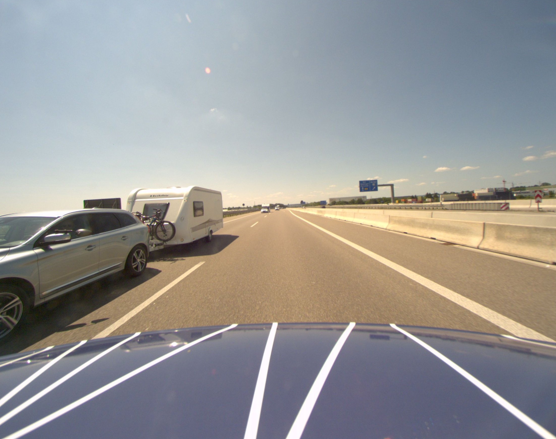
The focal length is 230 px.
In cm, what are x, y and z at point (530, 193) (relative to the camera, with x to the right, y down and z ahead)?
(2478, -261, 2269)

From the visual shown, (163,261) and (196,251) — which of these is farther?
(196,251)

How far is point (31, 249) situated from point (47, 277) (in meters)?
2.06

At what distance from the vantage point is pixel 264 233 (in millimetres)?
14369

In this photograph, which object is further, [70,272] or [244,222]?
[244,222]

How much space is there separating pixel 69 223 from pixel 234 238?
8.74 m

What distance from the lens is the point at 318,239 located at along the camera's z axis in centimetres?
1124

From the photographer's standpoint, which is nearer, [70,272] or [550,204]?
[70,272]

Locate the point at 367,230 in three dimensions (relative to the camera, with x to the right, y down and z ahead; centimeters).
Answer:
(544, 63, 1403)

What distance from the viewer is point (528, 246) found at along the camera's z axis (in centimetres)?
578

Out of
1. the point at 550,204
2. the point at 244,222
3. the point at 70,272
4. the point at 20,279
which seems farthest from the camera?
the point at 550,204

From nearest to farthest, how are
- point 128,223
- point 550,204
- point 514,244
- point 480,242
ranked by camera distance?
point 128,223 < point 514,244 < point 480,242 < point 550,204

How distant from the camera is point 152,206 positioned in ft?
27.1

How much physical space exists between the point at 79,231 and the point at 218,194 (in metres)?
8.19

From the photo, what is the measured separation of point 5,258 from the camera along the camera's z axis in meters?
3.11

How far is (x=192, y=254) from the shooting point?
855cm

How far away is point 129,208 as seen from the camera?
820 cm

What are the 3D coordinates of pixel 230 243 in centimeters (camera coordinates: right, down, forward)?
(-223, 112, 1070)

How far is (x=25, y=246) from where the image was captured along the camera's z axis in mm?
4457

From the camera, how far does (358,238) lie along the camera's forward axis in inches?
432

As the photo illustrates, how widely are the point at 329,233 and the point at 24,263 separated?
469 inches

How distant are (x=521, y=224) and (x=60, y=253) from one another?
12.9 m

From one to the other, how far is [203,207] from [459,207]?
118ft
